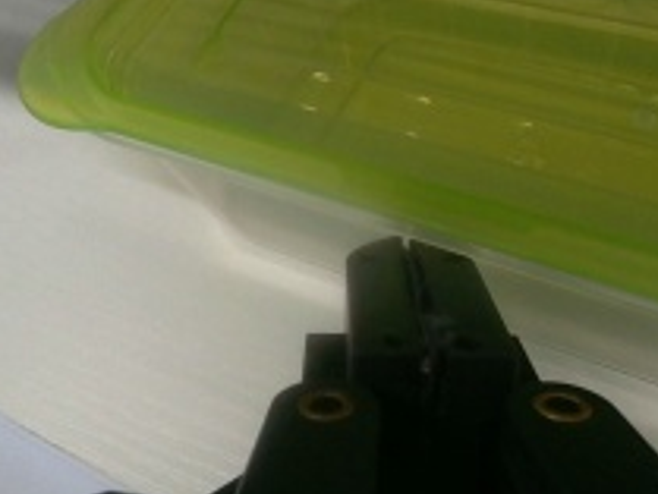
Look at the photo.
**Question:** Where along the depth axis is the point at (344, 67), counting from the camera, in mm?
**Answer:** 177 mm.

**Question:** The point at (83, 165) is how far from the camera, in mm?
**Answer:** 173 mm.

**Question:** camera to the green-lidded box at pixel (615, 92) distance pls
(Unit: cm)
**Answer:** 15.9 cm.

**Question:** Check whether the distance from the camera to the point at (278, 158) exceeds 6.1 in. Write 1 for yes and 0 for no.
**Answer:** 0

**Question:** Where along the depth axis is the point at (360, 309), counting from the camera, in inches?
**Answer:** 3.4 in.

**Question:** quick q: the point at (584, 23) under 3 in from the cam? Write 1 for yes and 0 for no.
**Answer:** 0

